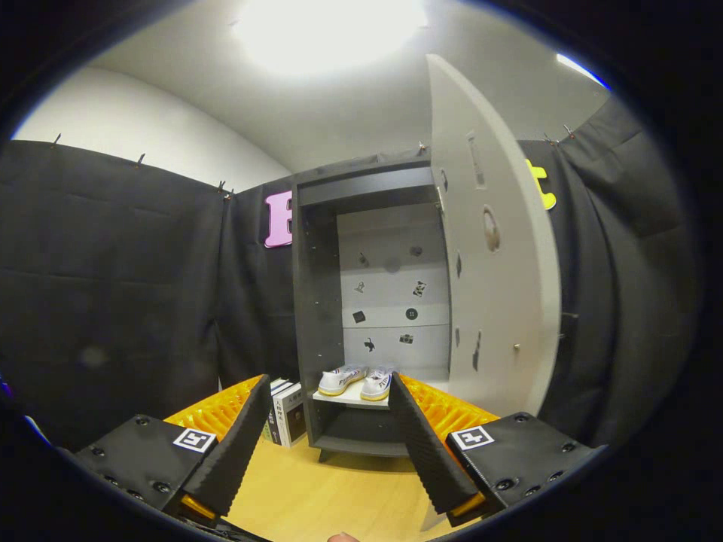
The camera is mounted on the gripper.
[request] Depth ordering question: the spot at (352, 250) in front of the dark grey shoe cabinet at pixel (316, 301) relative to the camera?
[reply] Nope
[request] How far apart, point to point, are the dark grey shoe cabinet at pixel (316, 301) and the spot at (418, 340)?
[reply] 0.349m
[request] What is the depth value of the spot at (333, 364)?
[reply] 0.689m
[request] I'm trying to figure out how much farther back the spot at (214, 168) is than the spot at (418, 340). Any idea?
[reply] 0.874m
[request] From the camera, how far is the spot at (322, 295)?
[reply] 0.678m
[request] ok so the spot at (224, 339) and the spot at (374, 251), which one is further away from the camera in this shot
[reply] The spot at (224, 339)
